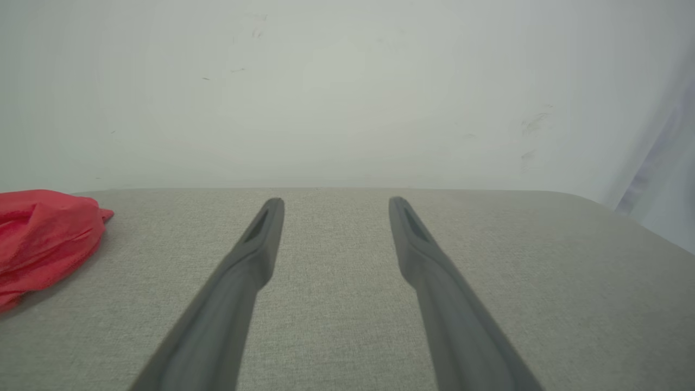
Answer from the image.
Query: Report the point-to-point distance between pixel (271, 106) and pixel (295, 60).
A: 21.7 cm B: 11.2 cm
Result: B
Query: Which is the more distant of pixel (202, 308) and pixel (295, 60)?
A: pixel (202, 308) B: pixel (295, 60)
Result: B
Query: Of pixel (122, 140) and pixel (556, 109), which is a longer way from the camera?
A: pixel (122, 140) B: pixel (556, 109)
Result: B
Query: What's the depth to pixel (170, 270)?
A: 26.8 cm B: 58.9 cm C: 129.5 cm D: 284.8 cm
Result: A
Query: Depth of pixel (271, 106) from the viewer?
A: 58.9 cm B: 218.9 cm C: 422.1 cm D: 113.5 cm
Result: A
Query: What is the depth value of pixel (229, 24)?
A: 50.9 cm B: 160.3 cm C: 90.4 cm
Result: A
Query: Determine the distance from pixel (122, 140) to pixel (170, 270).
A: 46.9 cm B: 74.6 cm C: 118.6 cm
Result: A
Query: how far apart pixel (556, 109) and pixel (229, 24)
A: 51.9 cm B: 85.4 cm
Result: B
